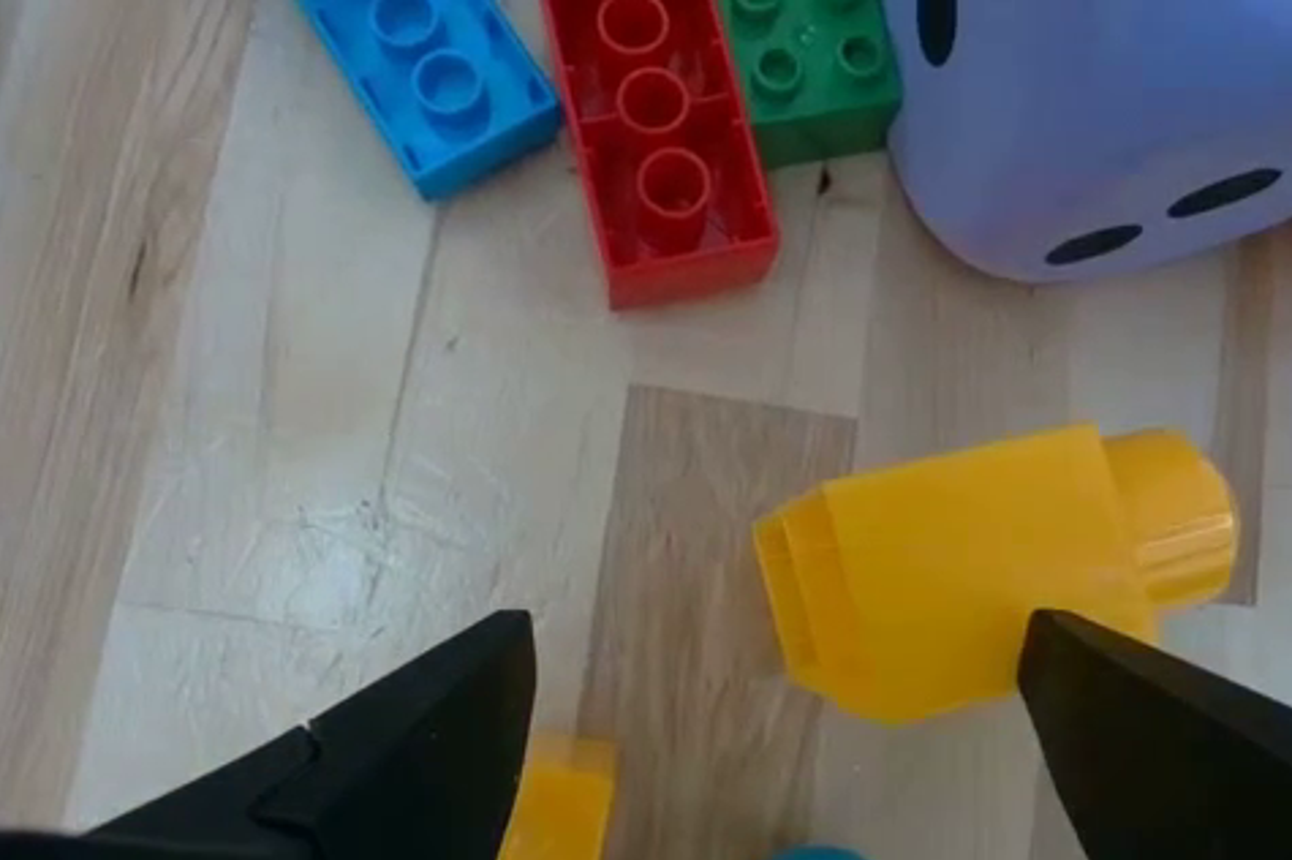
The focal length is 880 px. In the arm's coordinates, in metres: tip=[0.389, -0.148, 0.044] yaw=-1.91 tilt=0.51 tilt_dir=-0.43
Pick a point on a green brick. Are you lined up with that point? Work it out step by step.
Green brick: at (811, 53)
Where the gripper would land: (755, 647)
Error right in the picture ~ 0.008 m
Error up in the picture ~ 0.103 m
Picture right, in the arm's axes = (cos(yaw), sin(yaw)) = (cos(-1.91), sin(-1.91)) = (-0.333, -0.943)
Picture up, in the arm's axes = (-sin(yaw), cos(yaw)) = (0.943, -0.333)
Move = error right * picture right + error up * picture up = 0.008 * (-0.333, -0.943) + 0.103 * (0.943, -0.333) = (0.094, -0.042) m
New position = tip + move = (0.389, -0.148) + (0.094, -0.042) = (0.483, -0.190) m
Length of the move = sqrt(0.094**2 + (-0.042)**2) = 0.103 m
Lined up (within 0.02 m)? 0.103 >= 0.02, so no
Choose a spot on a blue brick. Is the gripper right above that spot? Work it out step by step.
Blue brick: at (455, 93)
Where the gripper would land: (755, 647)
Error right in the picture ~ -0.055 m
Error up in the picture ~ 0.097 m
Picture right, in the arm's axes = (cos(yaw), sin(yaw)) = (cos(-1.91), sin(-1.91)) = (-0.333, -0.943)
Picture up, in the arm's axes = (-sin(yaw), cos(yaw)) = (0.943, -0.333)
Move = error right * picture right + error up * picture up = -0.055 * (-0.333, -0.943) + 0.097 * (0.943, -0.333) = (0.110, 0.020) m
New position = tip + move = (0.389, -0.148) + (0.110, 0.020) = (0.499, -0.128) m
Length of the move = sqrt(0.110**2 + 0.020**2) = 0.112 m
Lined up (within 0.02 m)? 0.112 >= 0.02, so no
